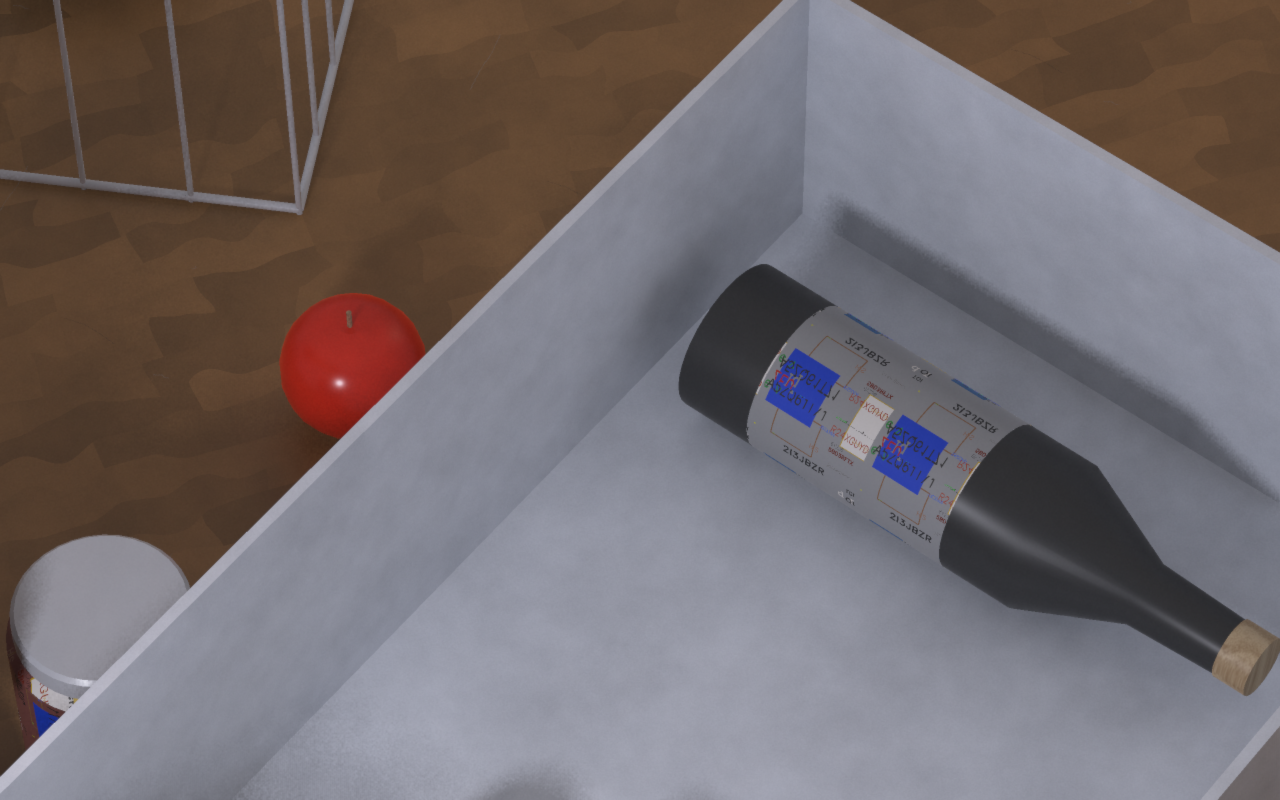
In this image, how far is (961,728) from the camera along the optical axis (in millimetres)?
2340

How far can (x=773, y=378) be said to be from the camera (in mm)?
2372

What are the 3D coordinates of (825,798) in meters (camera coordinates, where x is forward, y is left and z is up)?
(2.318, -0.083, -0.178)

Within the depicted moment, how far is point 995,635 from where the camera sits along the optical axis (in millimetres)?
2369

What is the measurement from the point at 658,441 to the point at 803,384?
98mm

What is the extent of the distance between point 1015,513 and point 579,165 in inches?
13.17

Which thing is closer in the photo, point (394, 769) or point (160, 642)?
point (160, 642)

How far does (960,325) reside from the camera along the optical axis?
2474mm

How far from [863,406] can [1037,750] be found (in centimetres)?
17.5

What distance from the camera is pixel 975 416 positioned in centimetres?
235.0

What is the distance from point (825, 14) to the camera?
2385 millimetres

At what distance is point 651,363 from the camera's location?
245.7 cm

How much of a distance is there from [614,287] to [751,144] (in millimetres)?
103

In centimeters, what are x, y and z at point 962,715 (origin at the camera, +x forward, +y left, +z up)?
(234.4, -14.6, -14.3)

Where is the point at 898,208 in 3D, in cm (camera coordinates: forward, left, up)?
(245.5, -12.2, 9.1)

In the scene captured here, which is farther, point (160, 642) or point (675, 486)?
point (675, 486)

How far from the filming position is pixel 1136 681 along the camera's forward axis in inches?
92.69

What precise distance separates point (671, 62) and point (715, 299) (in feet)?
0.503

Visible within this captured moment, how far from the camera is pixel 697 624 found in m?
2.374

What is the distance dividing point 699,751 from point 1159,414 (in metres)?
0.281
